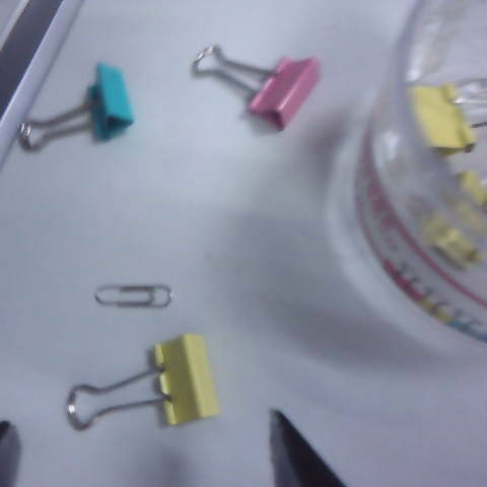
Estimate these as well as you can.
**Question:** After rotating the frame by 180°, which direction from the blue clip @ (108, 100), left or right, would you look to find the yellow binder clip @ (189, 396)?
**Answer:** Left.

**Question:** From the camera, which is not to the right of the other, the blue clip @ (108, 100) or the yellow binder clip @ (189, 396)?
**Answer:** The blue clip.

